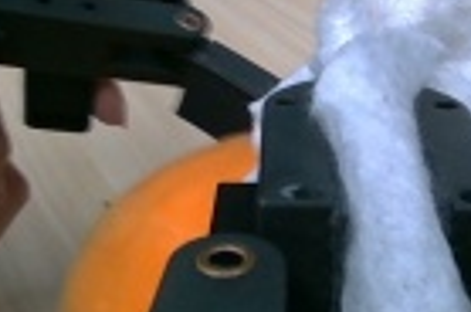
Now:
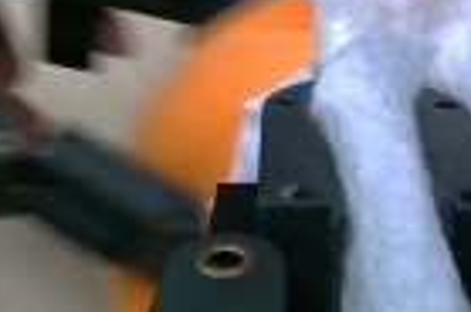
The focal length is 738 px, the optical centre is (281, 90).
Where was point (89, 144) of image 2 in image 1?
moved
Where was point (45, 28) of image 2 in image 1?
moved
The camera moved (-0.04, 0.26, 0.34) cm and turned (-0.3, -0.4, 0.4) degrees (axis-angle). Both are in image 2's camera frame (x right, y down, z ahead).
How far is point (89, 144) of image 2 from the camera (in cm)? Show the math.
Match in image 1: it moved, so can't triangulate
Estimated depth ≈ 13.5 cm
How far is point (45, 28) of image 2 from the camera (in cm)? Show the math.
Match in image 1: it moved, so can't triangulate
Estimated depth ≈ 20.6 cm
